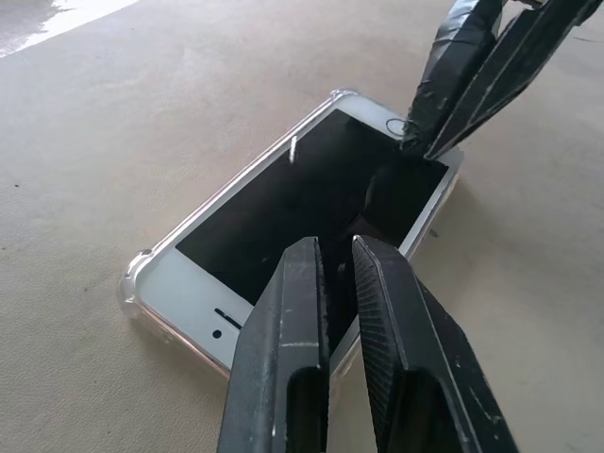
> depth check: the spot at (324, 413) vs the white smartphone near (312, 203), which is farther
The white smartphone near (312, 203).
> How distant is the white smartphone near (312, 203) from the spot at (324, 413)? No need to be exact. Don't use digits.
Seventy-eight millimetres.
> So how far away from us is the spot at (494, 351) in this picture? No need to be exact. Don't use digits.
One hundred eleven millimetres.
